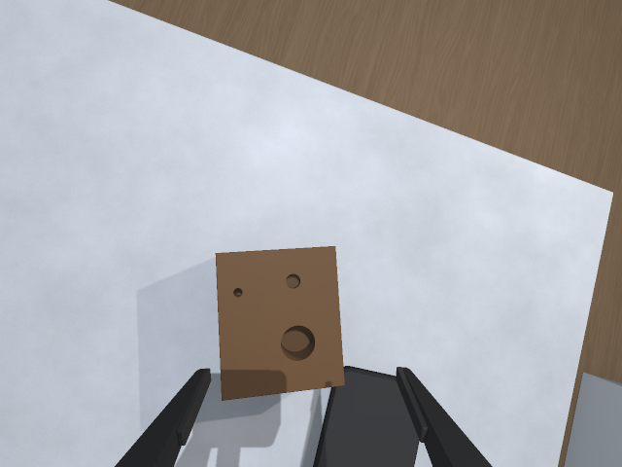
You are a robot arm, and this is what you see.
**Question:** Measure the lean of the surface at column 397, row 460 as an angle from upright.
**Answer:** Around 90 deg.

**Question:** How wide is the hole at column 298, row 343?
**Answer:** Around 1 inch.

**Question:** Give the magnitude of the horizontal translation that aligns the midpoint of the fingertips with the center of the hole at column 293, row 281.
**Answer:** Around 1 inch.

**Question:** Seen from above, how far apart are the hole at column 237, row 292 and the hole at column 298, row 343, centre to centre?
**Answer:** Around 2 inches.

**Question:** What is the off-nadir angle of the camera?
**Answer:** Around 9 deg.

